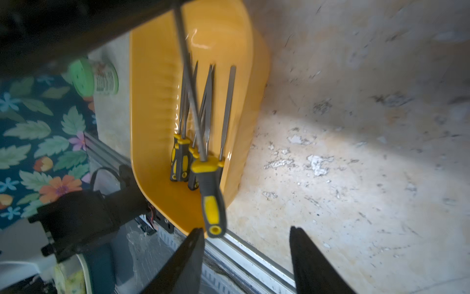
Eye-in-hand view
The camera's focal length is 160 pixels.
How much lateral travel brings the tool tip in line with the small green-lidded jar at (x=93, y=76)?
Left 26.8 centimetres.

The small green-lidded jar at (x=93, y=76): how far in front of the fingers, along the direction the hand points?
About 24.9 centimetres.

